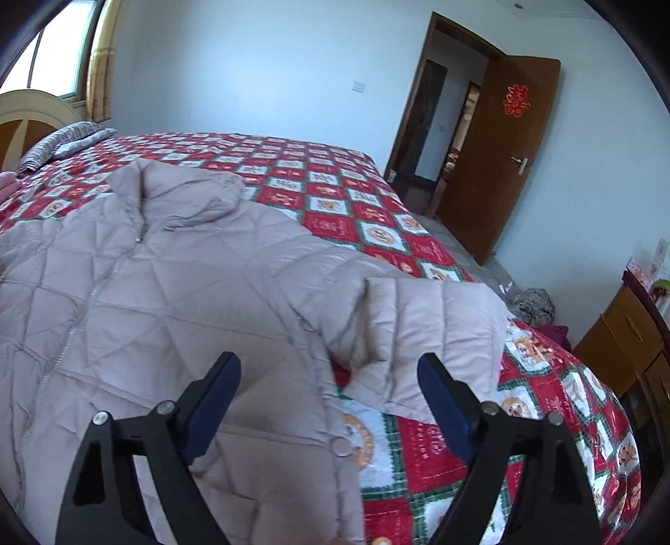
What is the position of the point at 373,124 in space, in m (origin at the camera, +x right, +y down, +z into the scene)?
(0.401, -1.391, 1.870)

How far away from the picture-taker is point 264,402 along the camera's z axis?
0.163 metres

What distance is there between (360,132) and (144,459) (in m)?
2.345

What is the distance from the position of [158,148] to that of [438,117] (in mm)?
3953

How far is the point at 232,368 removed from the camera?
3.96 inches

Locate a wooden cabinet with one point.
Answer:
(628,348)

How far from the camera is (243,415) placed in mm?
152

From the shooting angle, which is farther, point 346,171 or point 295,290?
point 346,171

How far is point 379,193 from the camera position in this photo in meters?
0.657

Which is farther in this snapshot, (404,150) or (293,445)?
(404,150)

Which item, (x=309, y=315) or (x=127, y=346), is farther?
(x=309, y=315)

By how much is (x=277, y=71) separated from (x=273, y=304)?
7.151ft

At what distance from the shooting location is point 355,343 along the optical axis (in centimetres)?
22.3

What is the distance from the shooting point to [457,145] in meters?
3.386

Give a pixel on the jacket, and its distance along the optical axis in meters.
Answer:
(167, 302), 0.207 meters

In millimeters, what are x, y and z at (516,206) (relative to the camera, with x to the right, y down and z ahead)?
(1540, -646, 1591)

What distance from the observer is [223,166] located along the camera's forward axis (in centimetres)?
61.4

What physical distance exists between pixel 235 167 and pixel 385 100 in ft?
5.983

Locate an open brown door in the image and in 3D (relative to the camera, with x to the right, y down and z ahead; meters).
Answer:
(502, 155), at (1.484, -1.109, 1.583)

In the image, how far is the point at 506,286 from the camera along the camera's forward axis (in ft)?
5.248
